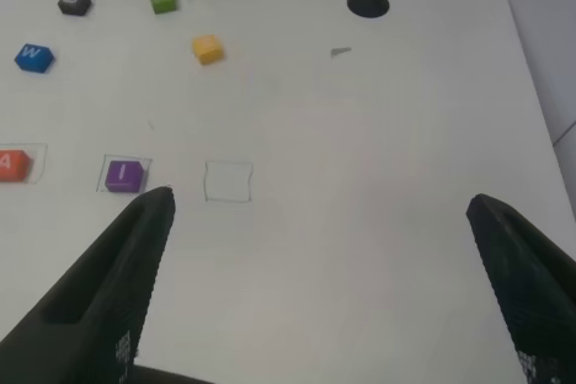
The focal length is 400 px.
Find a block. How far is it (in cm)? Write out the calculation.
Location: (10, 161)
Edge pixels: (8, 150), (8, 181)
Size in pixels = 181 - 150 = 31 px
Actual size ~ 3.3 cm
Depth = focal length * actual size / size in pixels = 400 * 3.3 / 31 = 42.6 cm
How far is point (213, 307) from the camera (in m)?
0.362
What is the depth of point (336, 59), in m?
0.504
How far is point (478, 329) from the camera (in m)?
0.357
